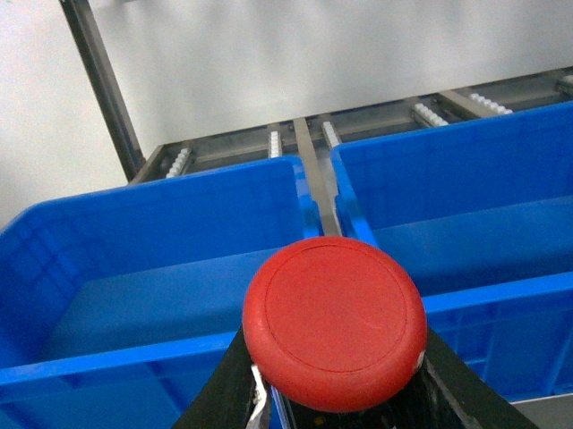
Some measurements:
### From where this photo was taken, how far away is the blue box at (x=124, y=283)? [meters]
0.598 m

### Determine the distance from the blue box at (x=124, y=283) to the round red-capped push button at (x=335, y=326). [meters]
0.612 m

### In the real world, how wide is the round red-capped push button? [meters]
0.035 m

### Give the depth of the round red-capped push button relative to the camera. [meters]
0.066 m

